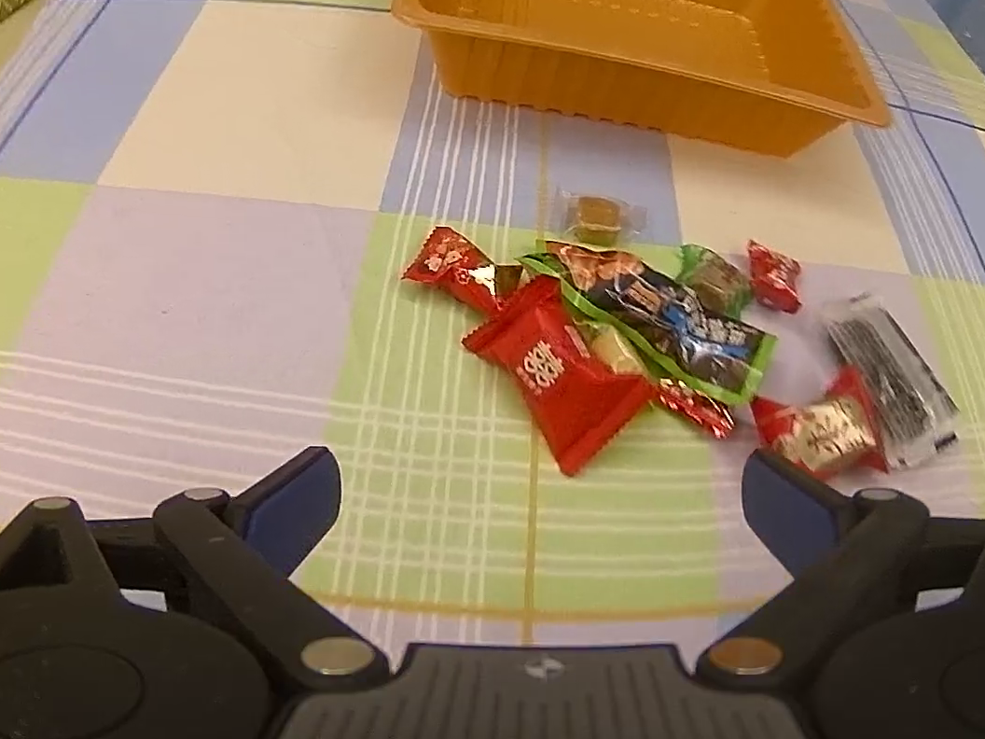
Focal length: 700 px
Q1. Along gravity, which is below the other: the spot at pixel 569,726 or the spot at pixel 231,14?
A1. spot at pixel 231,14

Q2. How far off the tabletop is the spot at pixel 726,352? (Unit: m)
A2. 0.028

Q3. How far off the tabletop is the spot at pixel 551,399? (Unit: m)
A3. 0.020

